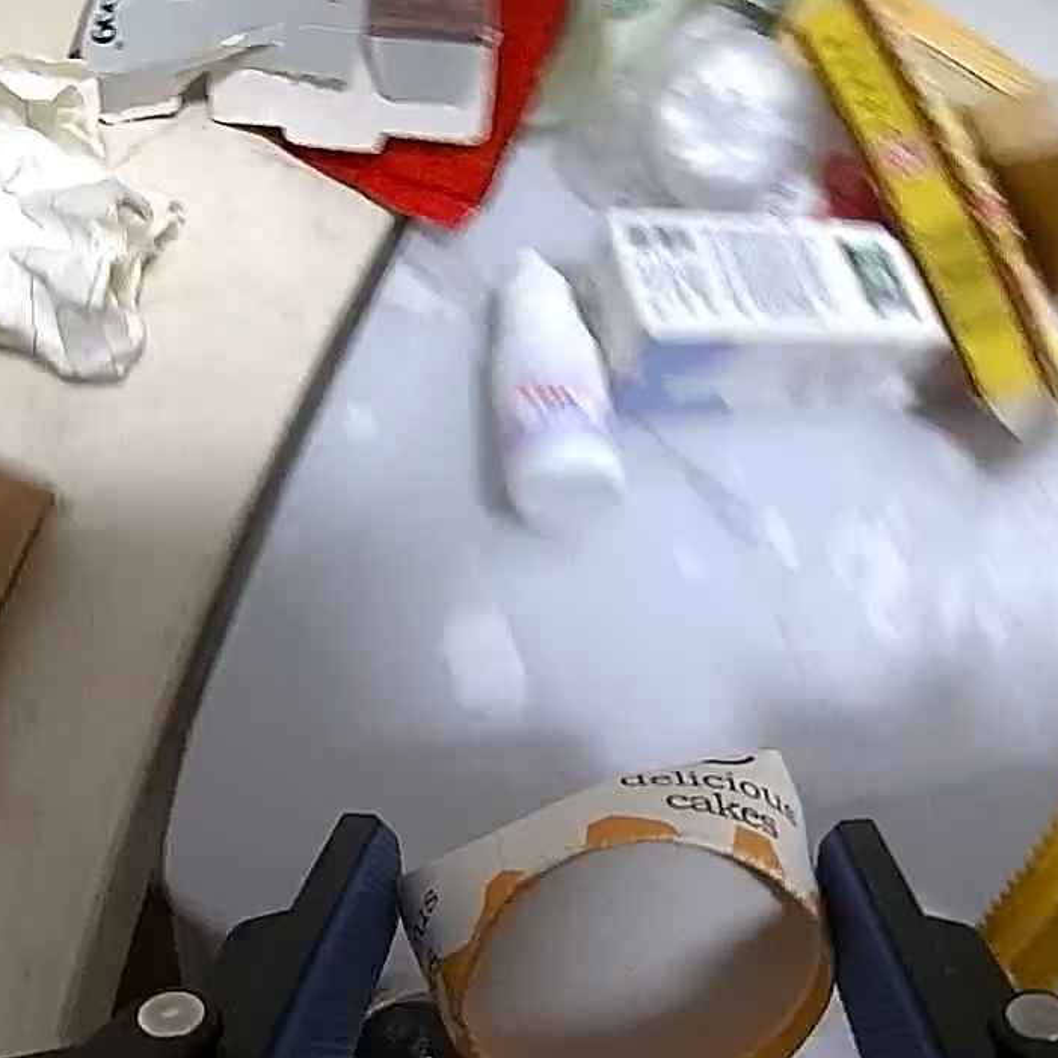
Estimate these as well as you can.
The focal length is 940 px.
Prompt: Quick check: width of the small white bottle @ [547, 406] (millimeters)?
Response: About 24 mm.

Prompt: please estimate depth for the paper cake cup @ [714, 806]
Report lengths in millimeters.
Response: About 103 mm.

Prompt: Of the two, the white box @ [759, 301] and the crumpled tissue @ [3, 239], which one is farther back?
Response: The white box.

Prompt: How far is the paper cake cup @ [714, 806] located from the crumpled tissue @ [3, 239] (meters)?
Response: About 0.168 m.

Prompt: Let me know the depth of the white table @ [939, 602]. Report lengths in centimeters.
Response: About 22.7 cm.

